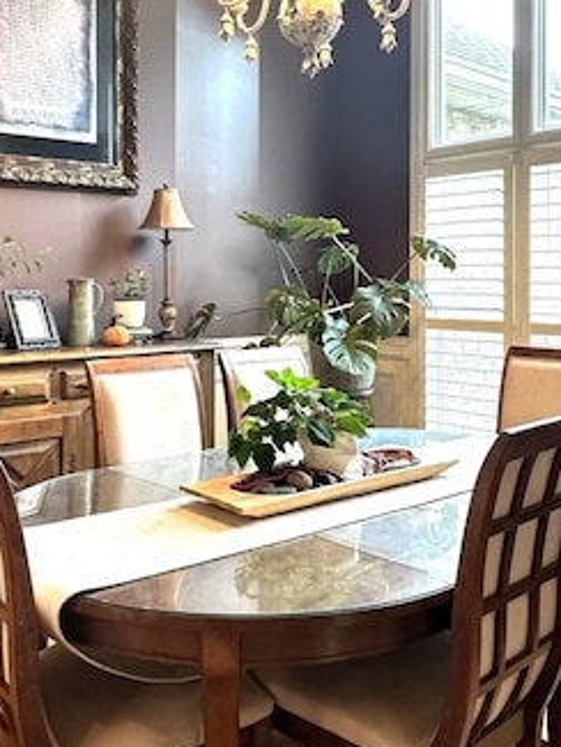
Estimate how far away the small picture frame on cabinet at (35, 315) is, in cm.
346.7
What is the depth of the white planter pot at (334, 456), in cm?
210.2
